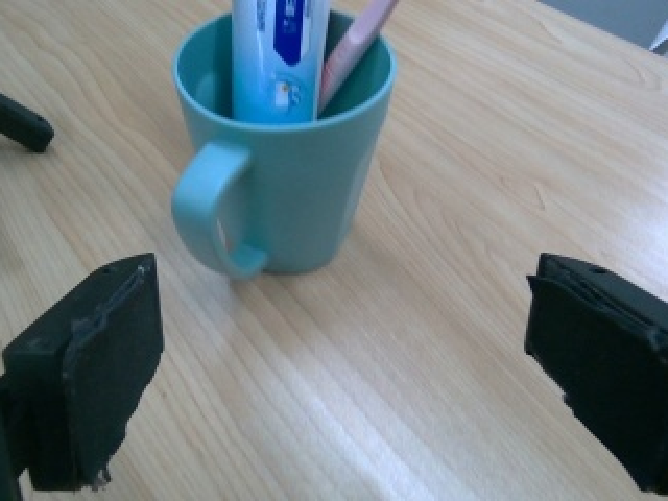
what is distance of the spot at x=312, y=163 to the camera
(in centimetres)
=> 16.5 centimetres
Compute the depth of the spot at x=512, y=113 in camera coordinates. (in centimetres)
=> 32.6 centimetres
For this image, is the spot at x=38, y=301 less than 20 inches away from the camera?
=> yep
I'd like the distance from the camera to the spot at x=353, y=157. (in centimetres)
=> 17.6 centimetres
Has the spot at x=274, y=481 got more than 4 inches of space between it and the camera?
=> yep
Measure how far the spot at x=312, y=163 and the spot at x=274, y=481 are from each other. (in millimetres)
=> 125 millimetres
